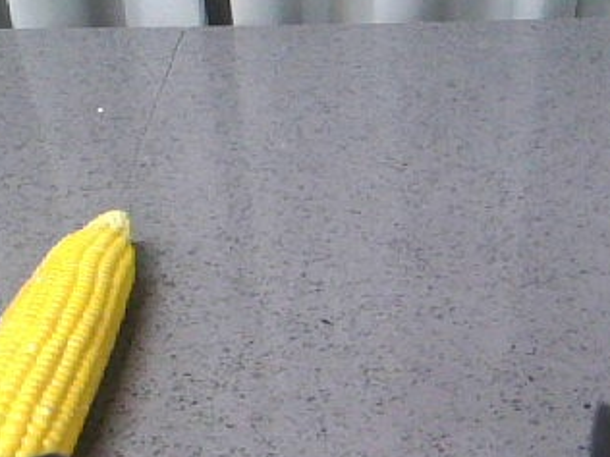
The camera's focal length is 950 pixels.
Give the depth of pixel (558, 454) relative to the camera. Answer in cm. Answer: about 38.1cm
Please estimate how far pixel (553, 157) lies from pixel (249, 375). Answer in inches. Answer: about 9.8in
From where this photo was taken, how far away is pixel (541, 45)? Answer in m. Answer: about 0.699m
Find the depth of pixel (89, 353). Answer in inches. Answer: about 15.6in
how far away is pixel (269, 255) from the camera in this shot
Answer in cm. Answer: about 50.0cm
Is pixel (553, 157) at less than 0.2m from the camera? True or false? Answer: false
